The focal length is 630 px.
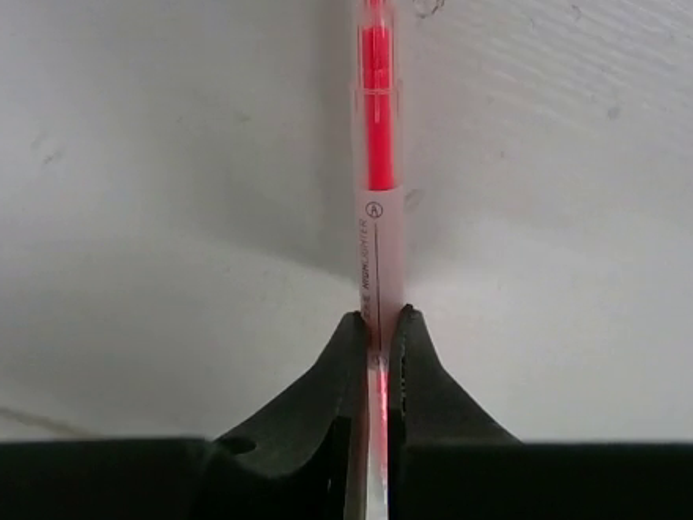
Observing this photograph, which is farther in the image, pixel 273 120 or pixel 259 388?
pixel 259 388

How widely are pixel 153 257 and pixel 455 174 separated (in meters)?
0.080

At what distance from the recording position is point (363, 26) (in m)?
0.123

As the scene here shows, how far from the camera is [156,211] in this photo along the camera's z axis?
156 mm

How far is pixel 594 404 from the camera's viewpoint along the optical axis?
179mm

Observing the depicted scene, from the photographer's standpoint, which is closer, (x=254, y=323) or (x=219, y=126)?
(x=219, y=126)

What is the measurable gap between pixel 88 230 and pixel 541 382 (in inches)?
5.03

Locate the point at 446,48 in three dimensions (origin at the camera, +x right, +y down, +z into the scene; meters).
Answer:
(0.021, -0.044, 0.126)

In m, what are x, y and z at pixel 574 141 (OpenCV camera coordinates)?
(0.051, -0.027, 0.134)

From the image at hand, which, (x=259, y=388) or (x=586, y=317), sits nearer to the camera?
(x=586, y=317)

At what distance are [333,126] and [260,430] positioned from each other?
0.077m

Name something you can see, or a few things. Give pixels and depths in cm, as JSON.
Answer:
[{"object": "thin pink pen", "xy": [374, 98], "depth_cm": 12.6}]

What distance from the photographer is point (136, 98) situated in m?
0.140

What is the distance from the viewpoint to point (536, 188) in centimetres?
14.1

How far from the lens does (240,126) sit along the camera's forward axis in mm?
141

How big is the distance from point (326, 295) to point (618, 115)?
0.084 meters

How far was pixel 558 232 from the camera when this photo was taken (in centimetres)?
14.7

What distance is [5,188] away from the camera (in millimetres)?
156
